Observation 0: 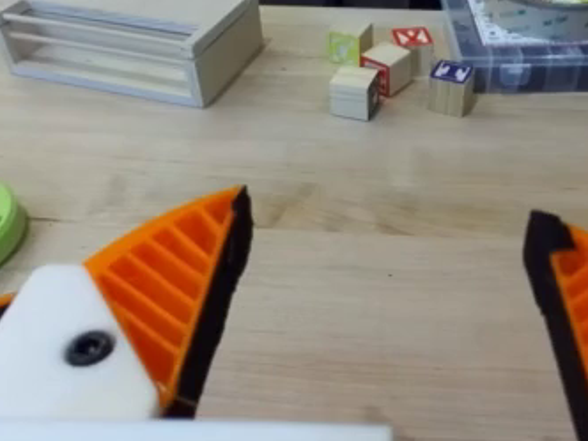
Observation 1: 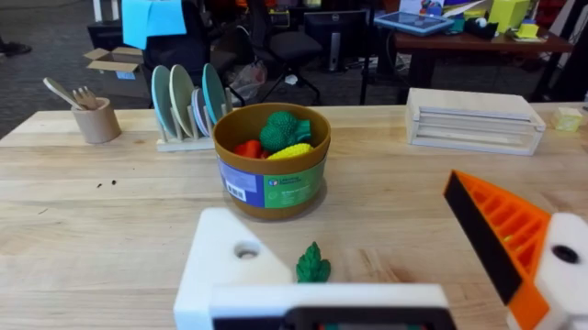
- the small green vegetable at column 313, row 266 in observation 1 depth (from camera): 0.33 m
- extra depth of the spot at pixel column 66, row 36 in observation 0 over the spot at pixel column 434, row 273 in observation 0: 0.19 m
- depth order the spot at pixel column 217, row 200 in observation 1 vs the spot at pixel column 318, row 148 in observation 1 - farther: The spot at pixel column 217, row 200 in observation 1
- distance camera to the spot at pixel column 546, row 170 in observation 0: 0.43 m
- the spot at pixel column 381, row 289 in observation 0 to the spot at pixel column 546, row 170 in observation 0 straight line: 0.16 m
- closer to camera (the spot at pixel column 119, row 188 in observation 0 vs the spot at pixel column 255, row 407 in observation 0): The spot at pixel column 255, row 407 in observation 0
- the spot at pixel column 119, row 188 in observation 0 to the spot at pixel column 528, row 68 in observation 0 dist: 0.31 m
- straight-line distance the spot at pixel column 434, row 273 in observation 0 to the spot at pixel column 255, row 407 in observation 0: 0.13 m
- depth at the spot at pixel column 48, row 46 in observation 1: 4.16 m
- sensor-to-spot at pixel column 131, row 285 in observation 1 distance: 0.34 m
